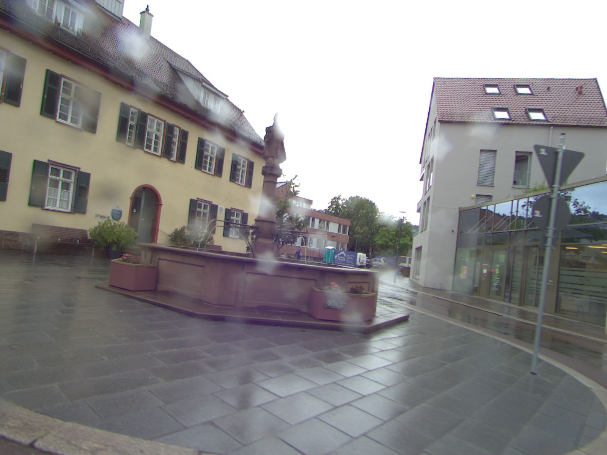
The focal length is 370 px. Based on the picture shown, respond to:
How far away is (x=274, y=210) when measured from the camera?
1001cm

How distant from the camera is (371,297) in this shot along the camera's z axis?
7.48 metres

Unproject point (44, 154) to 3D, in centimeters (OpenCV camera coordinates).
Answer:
(-910, -247, 1280)

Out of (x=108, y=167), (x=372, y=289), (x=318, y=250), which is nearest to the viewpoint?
(x=372, y=289)

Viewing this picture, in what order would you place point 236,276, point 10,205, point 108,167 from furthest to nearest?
point 108,167 → point 10,205 → point 236,276

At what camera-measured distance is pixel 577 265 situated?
19623mm

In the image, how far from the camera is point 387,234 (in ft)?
203

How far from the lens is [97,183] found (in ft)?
47.5

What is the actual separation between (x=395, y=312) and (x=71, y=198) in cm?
1223

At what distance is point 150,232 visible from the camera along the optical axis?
18154 mm

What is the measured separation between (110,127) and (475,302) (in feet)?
58.8

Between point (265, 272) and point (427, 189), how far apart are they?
2620 cm

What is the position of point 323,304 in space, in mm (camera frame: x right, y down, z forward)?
(359, 1354, 6834)

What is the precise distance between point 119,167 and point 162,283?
9.48 meters

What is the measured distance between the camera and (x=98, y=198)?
572 inches

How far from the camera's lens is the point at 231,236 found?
21.8m

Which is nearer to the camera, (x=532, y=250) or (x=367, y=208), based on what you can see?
(x=532, y=250)

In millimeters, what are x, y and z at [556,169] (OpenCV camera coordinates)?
(4062, -892, 6265)

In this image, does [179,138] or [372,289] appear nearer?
[372,289]

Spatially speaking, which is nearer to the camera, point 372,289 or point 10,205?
point 372,289

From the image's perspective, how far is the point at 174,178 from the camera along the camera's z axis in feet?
58.4

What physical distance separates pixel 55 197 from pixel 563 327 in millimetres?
18433

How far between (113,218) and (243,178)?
8.95 m
